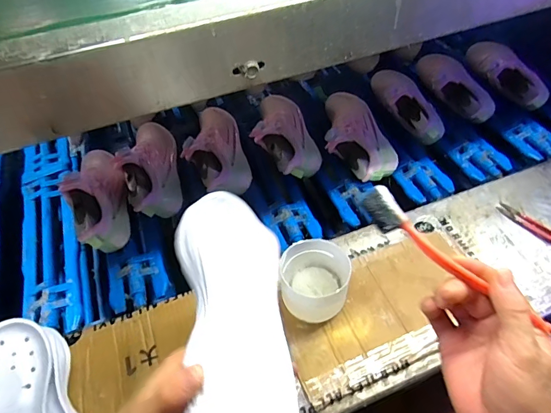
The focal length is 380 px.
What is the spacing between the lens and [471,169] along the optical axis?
2.466 feet

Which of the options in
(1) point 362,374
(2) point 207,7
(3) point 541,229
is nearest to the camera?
(2) point 207,7

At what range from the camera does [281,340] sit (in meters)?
0.34

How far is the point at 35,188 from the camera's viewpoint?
0.79 meters

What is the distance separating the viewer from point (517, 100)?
827 mm

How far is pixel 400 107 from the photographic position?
2.591 feet

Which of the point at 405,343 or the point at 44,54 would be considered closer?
the point at 44,54

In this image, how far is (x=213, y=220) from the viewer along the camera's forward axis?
1.207 feet

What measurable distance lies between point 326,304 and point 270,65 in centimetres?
29.0

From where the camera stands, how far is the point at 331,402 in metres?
0.48

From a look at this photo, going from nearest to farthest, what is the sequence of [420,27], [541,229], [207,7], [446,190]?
[207,7]
[420,27]
[541,229]
[446,190]

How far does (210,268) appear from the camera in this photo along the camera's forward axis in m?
0.33

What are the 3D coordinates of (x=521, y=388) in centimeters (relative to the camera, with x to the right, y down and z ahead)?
(16.8, 12.4, 25.6)

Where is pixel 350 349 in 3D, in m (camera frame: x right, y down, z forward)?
(0.103, 0.195, 0.519)

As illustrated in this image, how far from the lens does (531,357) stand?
10.32 inches

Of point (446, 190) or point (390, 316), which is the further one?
point (446, 190)

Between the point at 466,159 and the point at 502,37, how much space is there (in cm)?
49.6

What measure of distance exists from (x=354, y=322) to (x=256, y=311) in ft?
0.81

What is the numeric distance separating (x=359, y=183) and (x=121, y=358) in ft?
1.62

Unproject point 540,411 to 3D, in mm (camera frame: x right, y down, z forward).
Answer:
(179, 139, 254)

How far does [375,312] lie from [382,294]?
0.03 metres

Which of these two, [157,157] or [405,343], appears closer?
[405,343]

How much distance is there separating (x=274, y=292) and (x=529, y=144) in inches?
27.96
